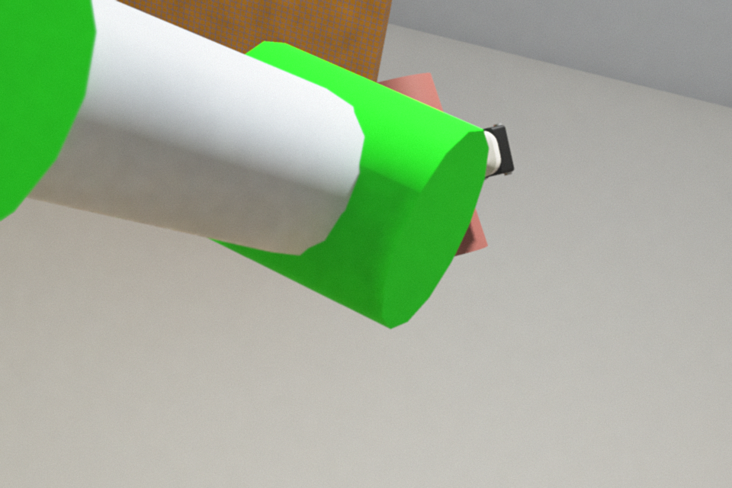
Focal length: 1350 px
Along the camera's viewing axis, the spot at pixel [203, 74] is 16.4 inches out.
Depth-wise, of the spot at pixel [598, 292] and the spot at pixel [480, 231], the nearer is the spot at pixel [480, 231].
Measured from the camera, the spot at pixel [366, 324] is 91.6 inches away.
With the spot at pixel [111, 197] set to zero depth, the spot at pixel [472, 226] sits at 14.7 inches.
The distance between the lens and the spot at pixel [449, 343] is 91.4 inches.
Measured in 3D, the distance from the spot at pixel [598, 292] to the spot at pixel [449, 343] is 13.7 inches.
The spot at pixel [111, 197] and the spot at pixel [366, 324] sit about 75.8 inches from each other.
